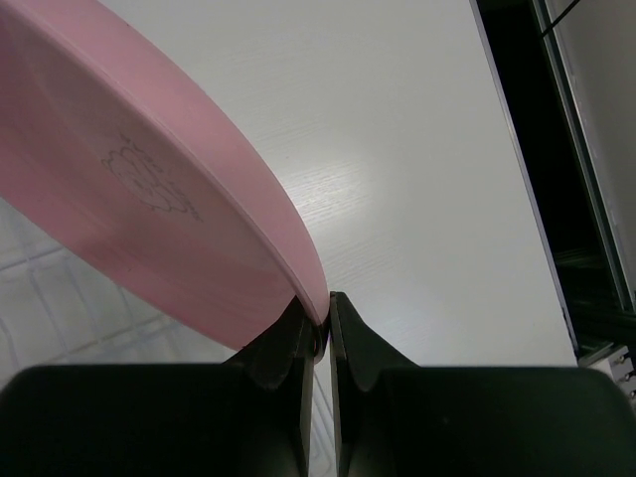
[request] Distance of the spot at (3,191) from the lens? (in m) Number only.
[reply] 0.184
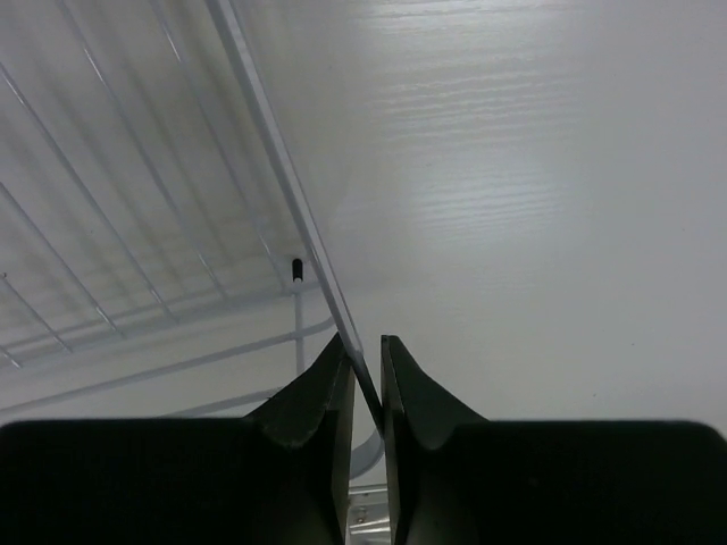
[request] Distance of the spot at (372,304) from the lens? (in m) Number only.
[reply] 0.251
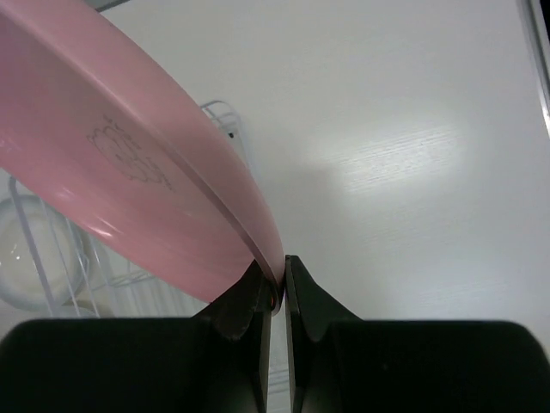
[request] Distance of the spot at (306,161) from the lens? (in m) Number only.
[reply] 0.483
